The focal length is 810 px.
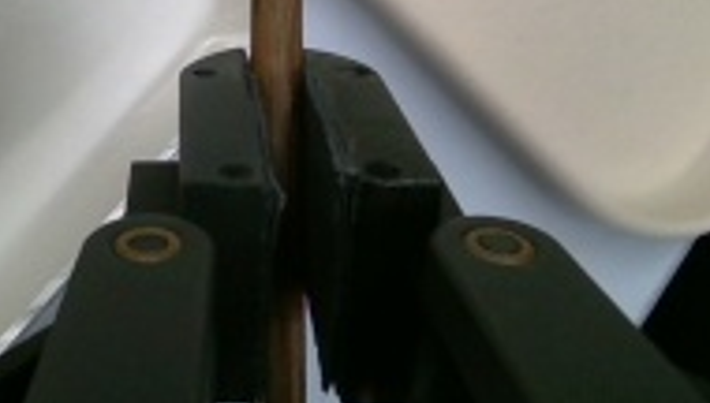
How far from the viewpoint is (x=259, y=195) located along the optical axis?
0.076m

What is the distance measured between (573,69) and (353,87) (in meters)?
0.112

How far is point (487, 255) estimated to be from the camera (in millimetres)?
76

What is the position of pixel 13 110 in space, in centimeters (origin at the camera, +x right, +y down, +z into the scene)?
(-6.2, -1.6, 14.0)

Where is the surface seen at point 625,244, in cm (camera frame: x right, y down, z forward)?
(5.9, 0.9, 20.0)

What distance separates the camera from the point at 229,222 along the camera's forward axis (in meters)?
0.076

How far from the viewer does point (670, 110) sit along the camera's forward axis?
206mm

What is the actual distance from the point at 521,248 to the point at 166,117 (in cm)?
9.4

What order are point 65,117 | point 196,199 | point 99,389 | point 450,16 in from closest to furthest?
point 99,389
point 196,199
point 65,117
point 450,16

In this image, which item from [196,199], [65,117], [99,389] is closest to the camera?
[99,389]

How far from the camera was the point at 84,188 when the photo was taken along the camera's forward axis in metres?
0.147

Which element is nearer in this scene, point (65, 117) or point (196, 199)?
point (196, 199)

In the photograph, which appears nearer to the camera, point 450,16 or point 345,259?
point 345,259

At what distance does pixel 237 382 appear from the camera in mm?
81

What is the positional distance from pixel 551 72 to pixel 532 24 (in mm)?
12

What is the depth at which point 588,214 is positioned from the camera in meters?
0.196

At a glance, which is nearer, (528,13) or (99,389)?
(99,389)

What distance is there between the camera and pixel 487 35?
0.183 metres

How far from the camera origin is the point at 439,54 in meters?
0.173

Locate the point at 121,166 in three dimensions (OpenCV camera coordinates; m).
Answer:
(-0.044, -0.007, 0.150)

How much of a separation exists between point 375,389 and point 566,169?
0.354 ft

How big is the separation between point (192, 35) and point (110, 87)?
2.0 cm
